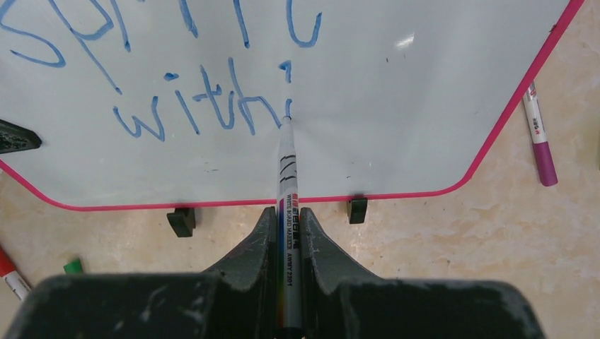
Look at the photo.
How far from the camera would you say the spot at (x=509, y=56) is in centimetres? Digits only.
15.4
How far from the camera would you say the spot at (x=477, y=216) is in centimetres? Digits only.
28.9
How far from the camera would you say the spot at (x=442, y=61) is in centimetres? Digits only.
15.6
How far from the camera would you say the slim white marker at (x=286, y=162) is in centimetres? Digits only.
16.0
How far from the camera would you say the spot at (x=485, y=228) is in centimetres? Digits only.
29.0
